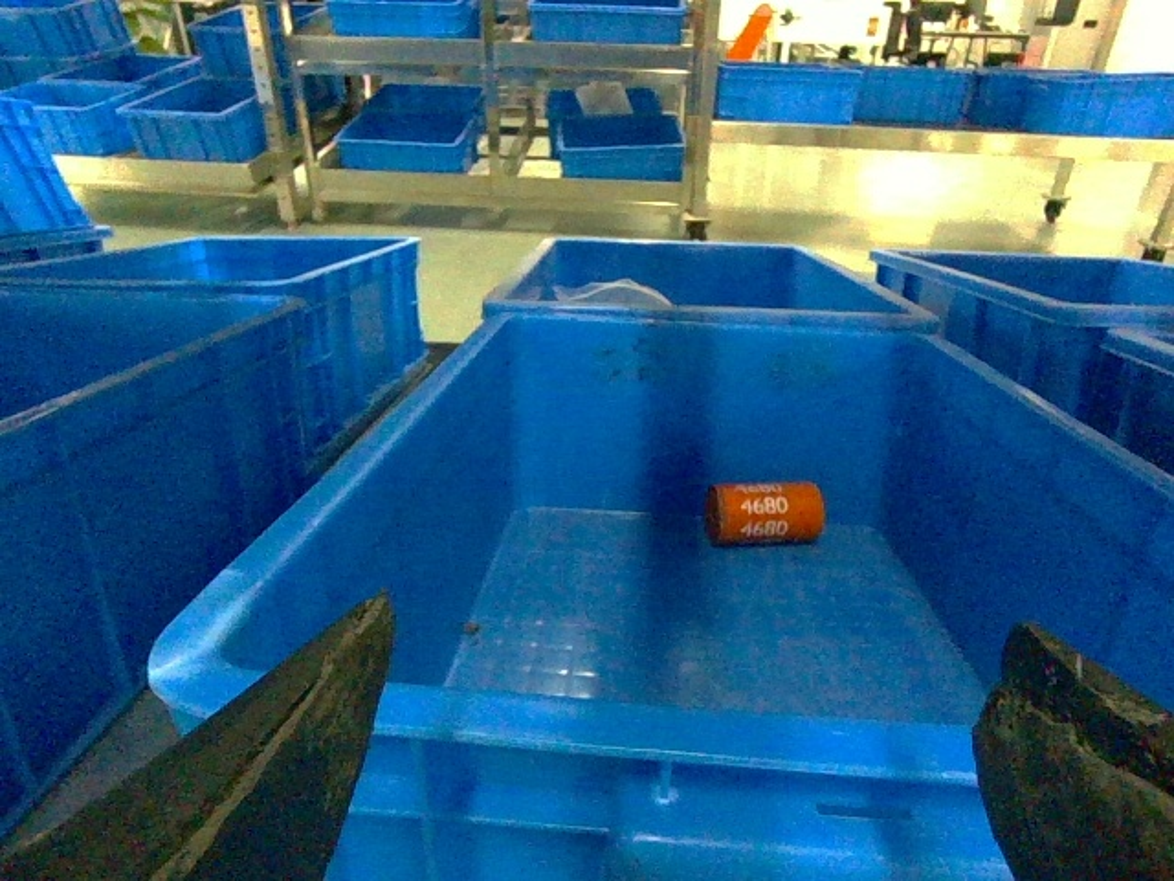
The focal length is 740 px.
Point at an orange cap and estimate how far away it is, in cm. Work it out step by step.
Location: (743, 512)
Edges: (706, 515), (823, 511)
Span in the image = sqrt((823 - 706)^2 + (515 - 511)^2) = 117 px
True span ≈ 8.6 cm
Depth = focal length * true span / span in the image = 740 * 8.6 / 117 = 54.4 cm
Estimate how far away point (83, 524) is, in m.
0.34
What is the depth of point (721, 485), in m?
0.54
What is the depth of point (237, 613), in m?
0.18
